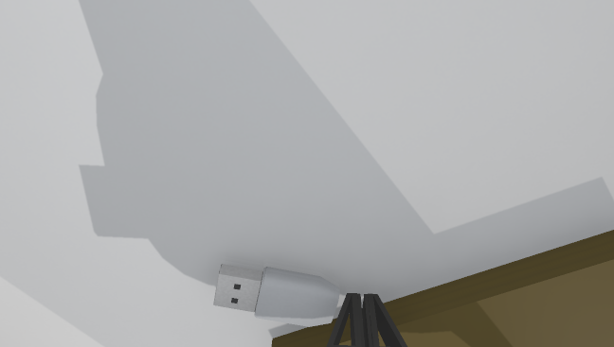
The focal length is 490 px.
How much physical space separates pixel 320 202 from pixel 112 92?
5.8 cm

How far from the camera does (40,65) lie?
0.11 meters

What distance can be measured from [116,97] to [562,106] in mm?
105

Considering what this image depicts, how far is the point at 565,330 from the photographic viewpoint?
13.5cm

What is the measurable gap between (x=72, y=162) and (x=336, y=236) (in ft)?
0.23

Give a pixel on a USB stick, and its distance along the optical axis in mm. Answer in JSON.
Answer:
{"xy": [278, 295], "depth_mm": 135}

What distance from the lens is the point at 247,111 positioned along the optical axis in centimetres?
11.6

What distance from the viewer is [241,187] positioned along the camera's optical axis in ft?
0.42

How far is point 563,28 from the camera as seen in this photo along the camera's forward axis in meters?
0.10

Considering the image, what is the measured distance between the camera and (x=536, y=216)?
0.420ft

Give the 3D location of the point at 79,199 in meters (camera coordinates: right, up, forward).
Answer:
(-0.060, -0.007, 0.130)

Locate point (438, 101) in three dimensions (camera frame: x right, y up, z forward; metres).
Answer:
(0.031, 0.017, 0.113)

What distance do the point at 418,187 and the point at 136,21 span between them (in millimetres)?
78

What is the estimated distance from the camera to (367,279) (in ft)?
0.46

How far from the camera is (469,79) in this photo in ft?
0.36
